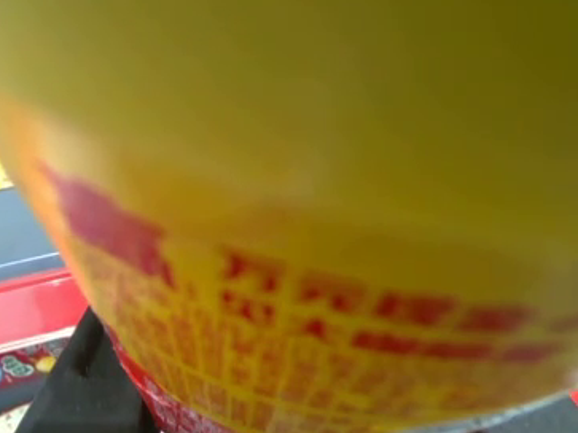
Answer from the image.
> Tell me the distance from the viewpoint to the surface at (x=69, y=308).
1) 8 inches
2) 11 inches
2) 11 inches
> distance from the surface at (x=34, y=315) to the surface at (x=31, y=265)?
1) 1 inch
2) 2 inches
1) 1 inch
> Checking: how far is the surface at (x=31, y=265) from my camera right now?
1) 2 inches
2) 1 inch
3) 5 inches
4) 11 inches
4) 11 inches
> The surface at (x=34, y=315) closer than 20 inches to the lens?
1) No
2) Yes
2) Yes
